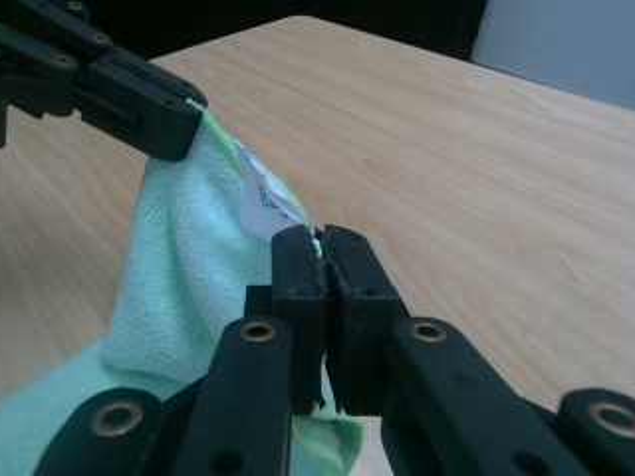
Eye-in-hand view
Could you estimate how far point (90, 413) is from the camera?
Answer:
about 51 mm
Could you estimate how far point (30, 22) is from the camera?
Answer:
about 141 mm
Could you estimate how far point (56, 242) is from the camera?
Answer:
about 263 mm
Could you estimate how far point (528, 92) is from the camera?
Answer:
about 406 mm
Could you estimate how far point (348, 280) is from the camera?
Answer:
about 77 mm
